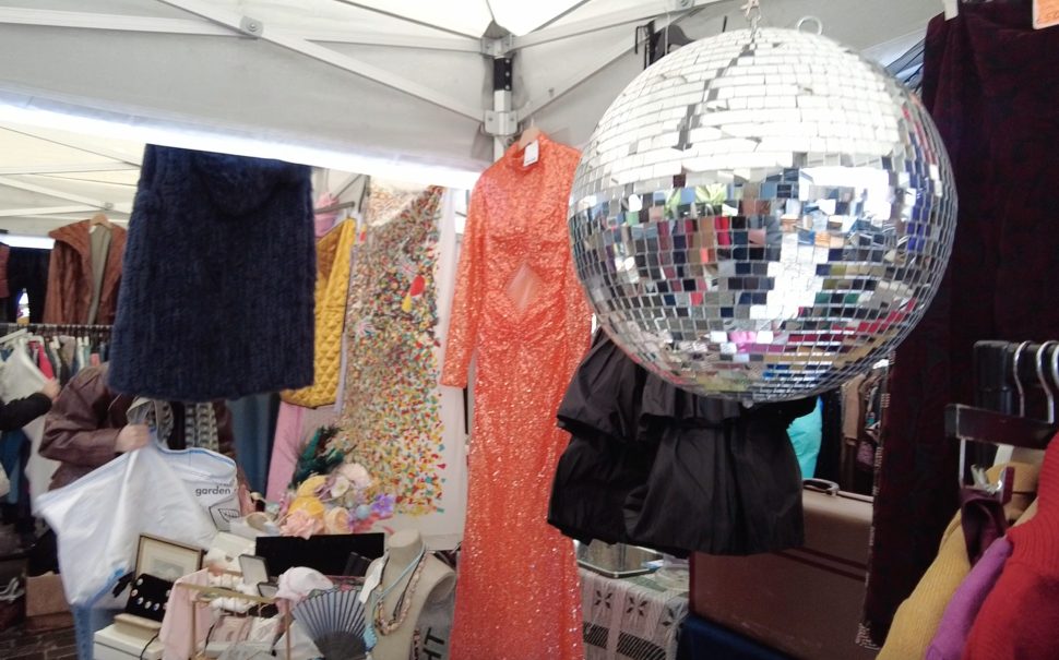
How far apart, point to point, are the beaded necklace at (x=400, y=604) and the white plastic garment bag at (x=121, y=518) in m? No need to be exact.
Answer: 0.8
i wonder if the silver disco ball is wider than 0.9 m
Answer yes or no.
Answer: No.
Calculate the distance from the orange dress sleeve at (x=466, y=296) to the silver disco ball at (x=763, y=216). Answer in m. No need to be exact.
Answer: 1.6
